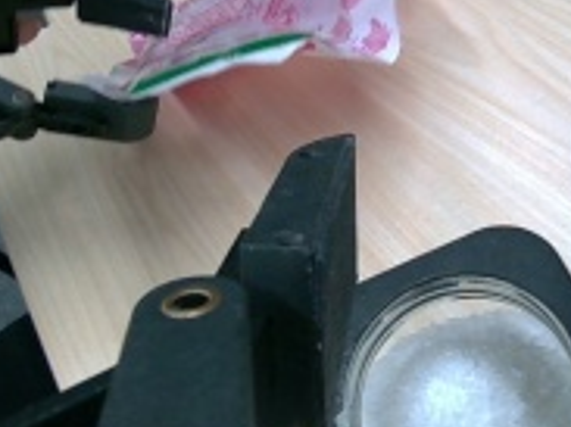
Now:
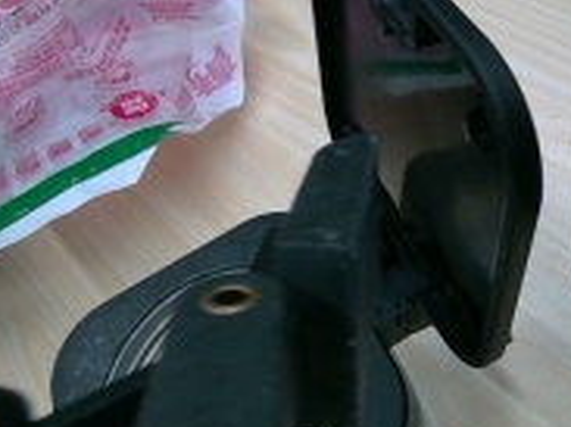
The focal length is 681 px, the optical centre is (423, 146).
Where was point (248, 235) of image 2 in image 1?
[482, 245]
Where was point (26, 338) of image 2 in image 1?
hidden
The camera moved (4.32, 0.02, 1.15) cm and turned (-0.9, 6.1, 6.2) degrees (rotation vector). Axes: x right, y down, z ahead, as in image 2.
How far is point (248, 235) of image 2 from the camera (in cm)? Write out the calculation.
Same point in image 1: (482, 245)
Lens distortion: small
With the camera's turn undone = (482, 245) rotated by (0.9, -6.1, -6.2) degrees = (419, 231)
Parallax in x = 419 - 248 = 171 px
Pixels from centre = 419 - 423 = -4 px
Depth = (focal length · move right - pixels from centre · move ahead) / parallax = (681 · 4.32 - (-4) · 1.15) / 171 = (2941.92 - (-4.6)) / 171 = 2946.52 / 171 = 17.2 cm
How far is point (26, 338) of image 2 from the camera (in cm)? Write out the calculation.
Same point in image 1: hidden, so can't triangulate
Estimated depth ≈ 26.6 cm
